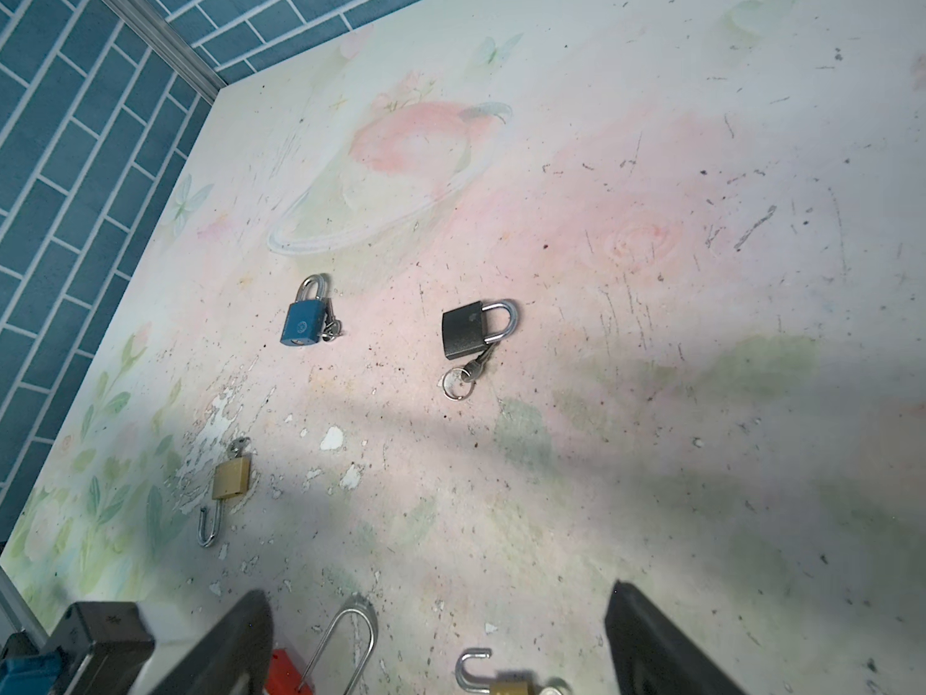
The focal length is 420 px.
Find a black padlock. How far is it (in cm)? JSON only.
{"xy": [462, 326], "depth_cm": 27.6}
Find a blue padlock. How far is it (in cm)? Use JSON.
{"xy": [313, 326], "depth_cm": 35.3}
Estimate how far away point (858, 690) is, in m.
0.152
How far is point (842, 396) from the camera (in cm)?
18.1
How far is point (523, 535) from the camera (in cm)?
22.6
